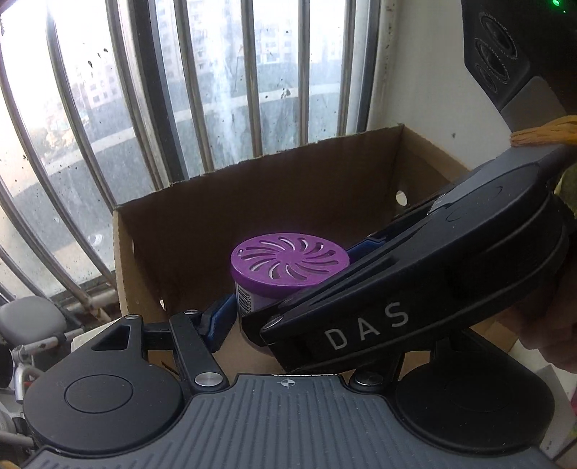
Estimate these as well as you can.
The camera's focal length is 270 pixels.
Which is closest to the camera between the spot at pixel [392, 49] and the spot at pixel [106, 340]?
A. the spot at pixel [106, 340]
B. the spot at pixel [392, 49]
=> A. the spot at pixel [106, 340]
Give me the range from the camera to the spot at pixel [386, 366].
A. 12.9 cm
B. 6.8 cm
=> B. 6.8 cm
What distance is the spot at pixel [428, 65] from the camera at?
A. 41.6 cm
B. 20.7 cm
=> A. 41.6 cm
Checking: how far is the spot at pixel [192, 451] from the spot at pixel [106, 340]?
A. 5.8 cm
B. 2.8 cm
C. 1.4 cm
D. 0.7 cm
=> A. 5.8 cm
Of the spot at pixel [192, 451] and the spot at pixel [444, 61], which one is farther from the camera?
A. the spot at pixel [444, 61]
B. the spot at pixel [192, 451]
=> A. the spot at pixel [444, 61]
How much distance separates the camera from the spot at pixel [357, 414]?
A. 4.9 cm
B. 2.7 cm
=> A. 4.9 cm
